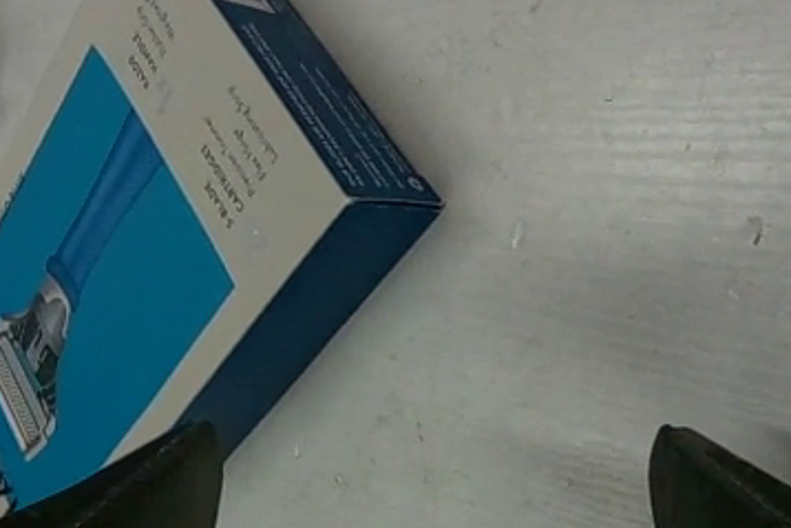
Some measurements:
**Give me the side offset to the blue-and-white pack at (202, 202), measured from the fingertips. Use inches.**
The left/right gap between the gripper fingers and the blue-and-white pack at (202, 202) measures 2.2 inches left.

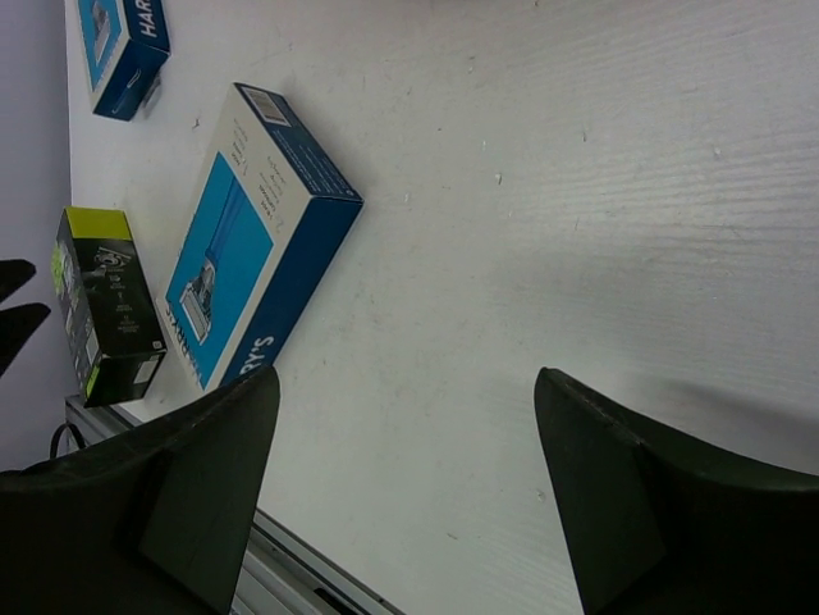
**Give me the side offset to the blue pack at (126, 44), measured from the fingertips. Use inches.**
The left/right gap between the gripper fingers and the blue pack at (126, 44) measures 9.2 inches left.

